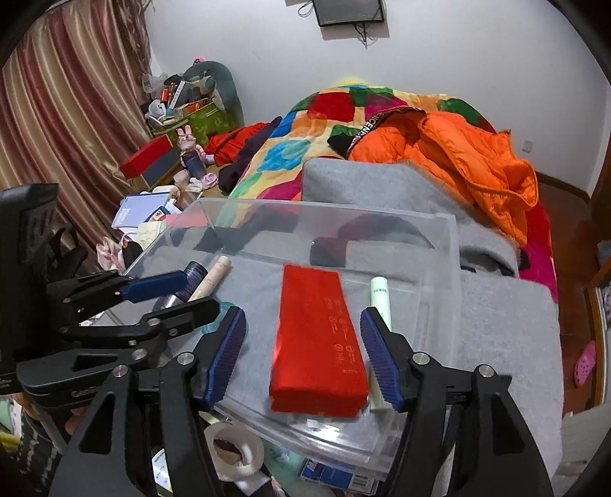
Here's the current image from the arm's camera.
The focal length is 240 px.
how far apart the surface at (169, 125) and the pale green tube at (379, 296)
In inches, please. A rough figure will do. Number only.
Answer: 73
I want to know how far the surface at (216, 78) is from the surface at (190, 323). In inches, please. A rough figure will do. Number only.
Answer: 74
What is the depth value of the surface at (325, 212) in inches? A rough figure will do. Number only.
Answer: 7
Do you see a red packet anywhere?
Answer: Yes.
